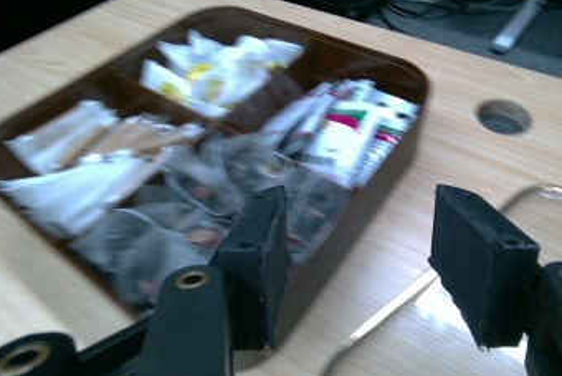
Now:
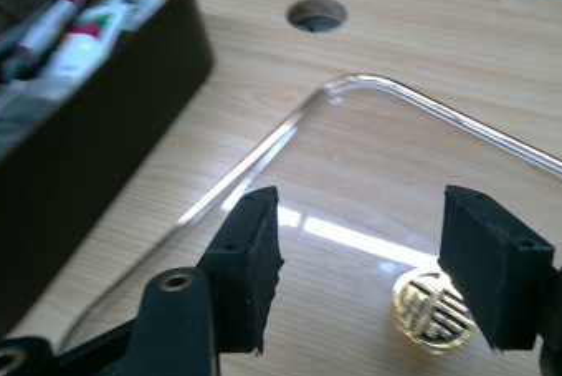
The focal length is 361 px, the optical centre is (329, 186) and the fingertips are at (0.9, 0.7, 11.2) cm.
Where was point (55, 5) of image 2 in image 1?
[322, 99]
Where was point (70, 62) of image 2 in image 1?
[333, 145]
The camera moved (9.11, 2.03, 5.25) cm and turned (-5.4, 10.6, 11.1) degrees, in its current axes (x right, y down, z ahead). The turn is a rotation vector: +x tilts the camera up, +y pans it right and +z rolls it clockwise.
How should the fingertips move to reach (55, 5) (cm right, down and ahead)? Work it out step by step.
Match in image 1: (322, 99)
Lens distortion: small
Corrected for the turn = (322, 99) rotated by (5.4, -10.6, -11.1) degrees = (232, 69)
Shift in x = 232 - 55 = 177 px
Pixels from centre = 232 - 329 = -97 px
Depth = (focal length × move right - pixels from centre × move ahead) / shift = (361 × 9.11 - (-97) × 5.25) / 177 = (3288.71 - (-509.25)) / 177 = 3797.96 / 177 = 21.5 cm
Right of the camera ≈ -16.5 cm
Down from the camera ≈ -10.9 cm
Offset = (right, down, depth) - fingertips = (-16.5, -10.9, 21.5) - (0.9, 0.7, 11.2) = (-17.4, -11.6, 10.3) cm
Would the fingertips close on that exact spot? no
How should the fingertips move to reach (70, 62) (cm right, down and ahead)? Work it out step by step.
Match in image 1: (333, 145)
Lens distortion: small
Corrected for the turn = (333, 145) rotated by (5.4, -10.6, -11.1) degrees = (254, 116)
Shift in x = 254 - 70 = 184 px
Pixels from centre = 254 - 329 = -75 px
Depth = (focal length × move right - pixels from centre × move ahead) / shift = (361 × 9.11 - (-75) × 5.25) / 184 = (3288.71 - (-393.75)) / 184 = 3682.46 / 184 = 20.0 cm
Right of the camera ≈ -14.6 cm
Down from the camera ≈ -7.0 cm
Offset = (right, down, depth) - fingertips = (-14.6, -7.0, 20.0) - (0.9, 0.7, 11.2) = (-15.5, -7.7, 8.8) cm
Would the fingertips close on that exact spot? no
